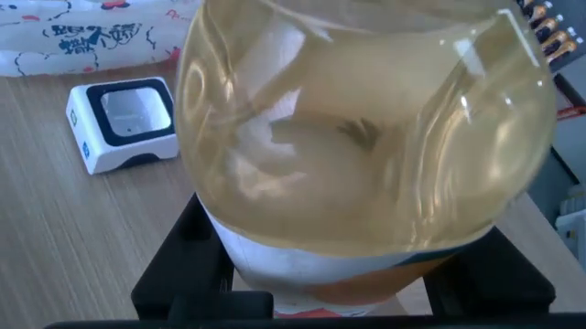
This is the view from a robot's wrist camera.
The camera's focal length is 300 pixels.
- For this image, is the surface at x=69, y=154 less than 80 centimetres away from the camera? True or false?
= true
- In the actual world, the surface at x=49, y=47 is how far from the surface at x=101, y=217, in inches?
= 8.2
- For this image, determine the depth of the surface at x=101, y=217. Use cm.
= 32.9
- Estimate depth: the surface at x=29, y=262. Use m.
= 0.278
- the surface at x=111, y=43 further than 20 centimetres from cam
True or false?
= true
